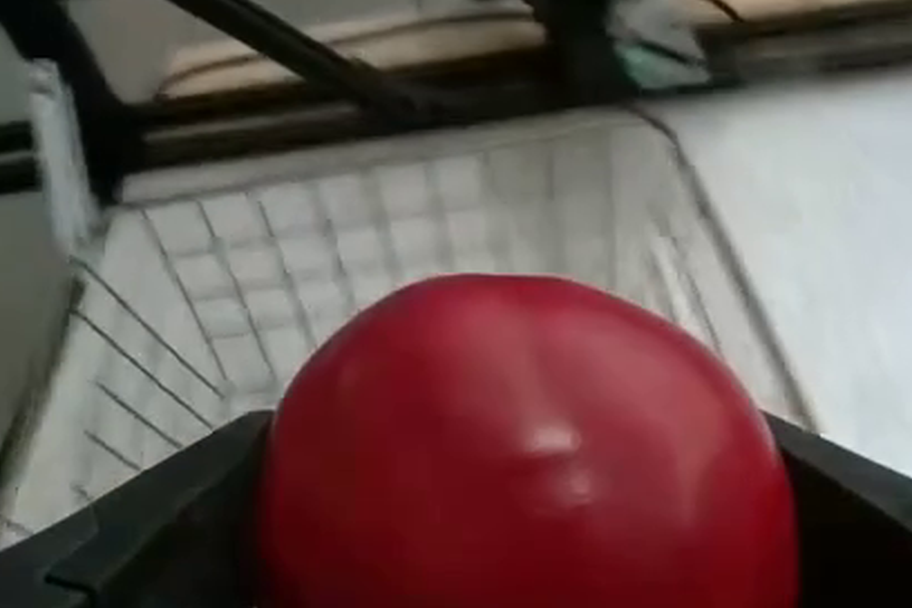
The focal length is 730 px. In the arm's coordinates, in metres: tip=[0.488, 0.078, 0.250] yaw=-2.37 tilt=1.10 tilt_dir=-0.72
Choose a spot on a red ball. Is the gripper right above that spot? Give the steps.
Red ball: at (528, 499)
Spot straight below the gripper: (498, 443)
Gap right in the picture ≈ 0.004 m
Gap up in the picture ≈ -0.020 m
Picture right, in the arm's axes = (cos(yaw), sin(yaw)) = (cos(-2.37), sin(-2.37)) = (-0.717, -0.697)
Picture up, in the arm's axes = (-sin(yaw), cos(yaw)) = (0.697, -0.717)
Move = gap right × picture right + gap up × picture up = 0.004 × (-0.717, -0.697) + (-0.020) × (0.697, -0.717) = (-0.017, 0.012) m
Goal = tip + move = (0.488, 0.078) + (-0.017, 0.012) = (0.471, 0.090) m
Distance to move = √((-0.017)² + 0.012²) = 0.021 m
Lined up (within 0.02 m)? 0.021 ≥ 0.02, so no
